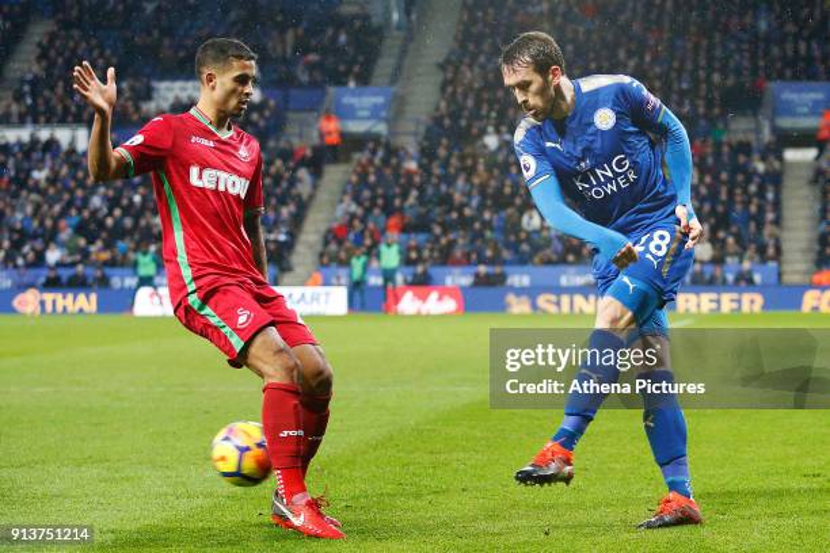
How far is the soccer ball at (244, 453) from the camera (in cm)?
578.1
